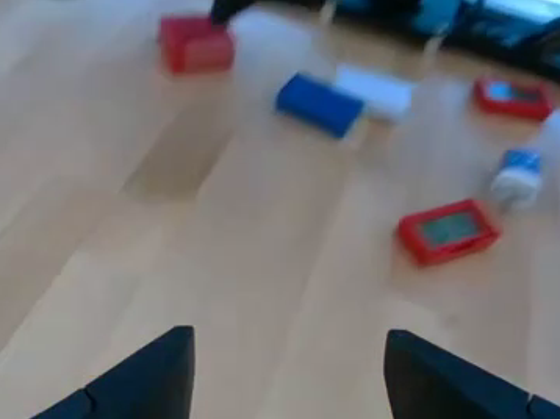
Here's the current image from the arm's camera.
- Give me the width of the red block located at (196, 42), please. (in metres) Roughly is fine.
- ~0.06m
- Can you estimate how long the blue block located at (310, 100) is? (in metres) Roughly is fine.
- ~0.06m
